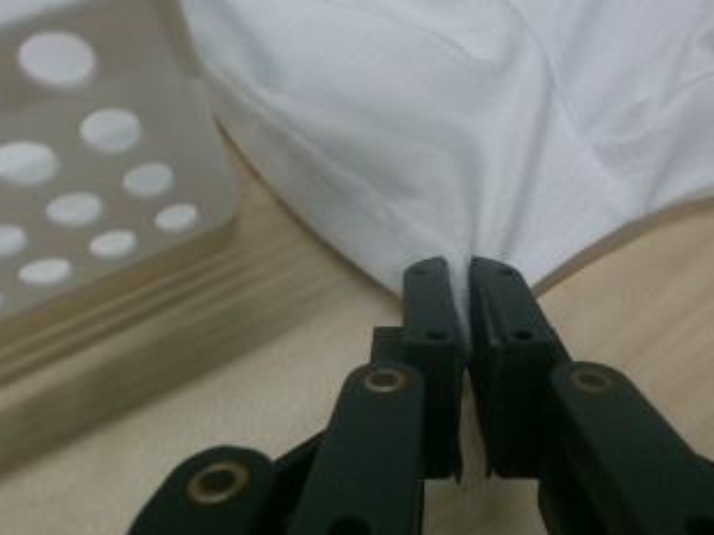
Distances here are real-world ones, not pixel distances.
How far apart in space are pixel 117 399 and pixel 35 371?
0.068 feet

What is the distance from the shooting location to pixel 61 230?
10.5 cm

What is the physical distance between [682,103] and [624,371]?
0.279ft

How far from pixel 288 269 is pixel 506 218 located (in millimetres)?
55

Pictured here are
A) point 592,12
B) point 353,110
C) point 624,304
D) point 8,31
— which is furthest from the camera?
point 592,12

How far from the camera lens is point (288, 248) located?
13.0 centimetres

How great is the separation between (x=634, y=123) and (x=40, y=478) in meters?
0.172

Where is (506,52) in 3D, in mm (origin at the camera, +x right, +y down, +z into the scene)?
(48, -69, 156)

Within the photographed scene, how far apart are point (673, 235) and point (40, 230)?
138 mm

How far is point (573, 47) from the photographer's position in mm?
160

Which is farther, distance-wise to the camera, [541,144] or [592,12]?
[592,12]

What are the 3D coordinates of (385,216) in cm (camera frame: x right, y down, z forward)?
(0.7, -1.2, 11.9)

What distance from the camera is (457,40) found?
0.529 ft

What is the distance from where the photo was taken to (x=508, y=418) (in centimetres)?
7.7

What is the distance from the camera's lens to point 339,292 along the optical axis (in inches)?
4.52

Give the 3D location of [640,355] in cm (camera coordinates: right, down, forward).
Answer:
(6.8, 2.1, 11.4)

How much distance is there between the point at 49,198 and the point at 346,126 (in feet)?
0.229

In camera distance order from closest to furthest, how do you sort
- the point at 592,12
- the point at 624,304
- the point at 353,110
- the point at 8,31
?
the point at 8,31
the point at 624,304
the point at 353,110
the point at 592,12

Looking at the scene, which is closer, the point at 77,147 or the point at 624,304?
the point at 77,147

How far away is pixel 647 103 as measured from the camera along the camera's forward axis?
0.474ft

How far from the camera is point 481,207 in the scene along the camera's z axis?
118mm

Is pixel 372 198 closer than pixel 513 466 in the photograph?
No

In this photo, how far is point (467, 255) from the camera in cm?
11.1
